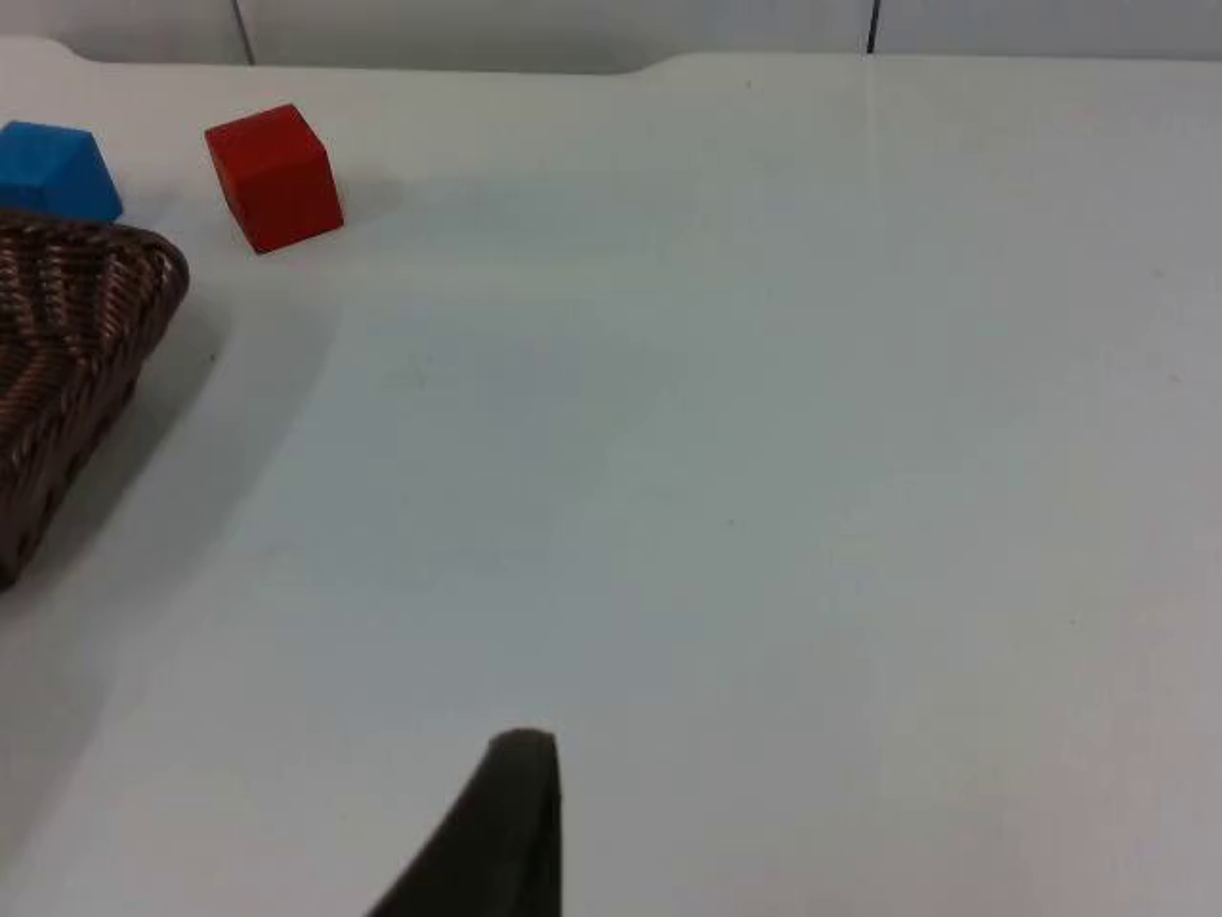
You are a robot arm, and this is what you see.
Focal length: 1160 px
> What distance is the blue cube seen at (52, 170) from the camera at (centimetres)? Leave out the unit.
58.4
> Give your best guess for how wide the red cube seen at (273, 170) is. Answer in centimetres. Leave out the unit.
5.6
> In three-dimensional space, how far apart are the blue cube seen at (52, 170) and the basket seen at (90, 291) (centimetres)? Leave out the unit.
9.6
